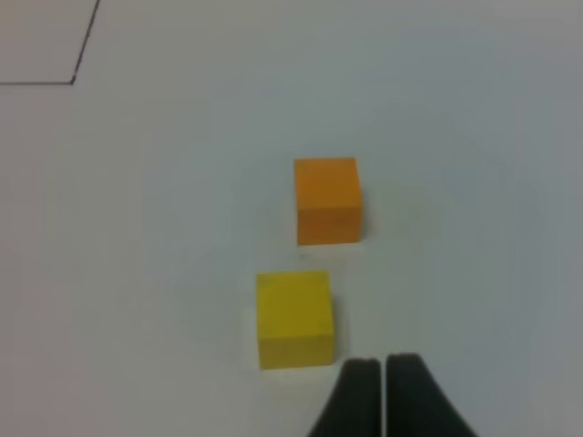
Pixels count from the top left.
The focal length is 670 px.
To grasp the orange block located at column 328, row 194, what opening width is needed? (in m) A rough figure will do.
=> 0.04 meters.
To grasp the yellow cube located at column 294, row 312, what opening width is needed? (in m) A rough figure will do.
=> 0.04 meters.
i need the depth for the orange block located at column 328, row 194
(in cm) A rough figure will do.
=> 41 centimeters.
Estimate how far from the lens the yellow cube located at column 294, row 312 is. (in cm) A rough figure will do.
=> 36 centimeters.
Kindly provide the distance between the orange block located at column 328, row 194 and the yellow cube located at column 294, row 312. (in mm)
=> 86 millimeters.
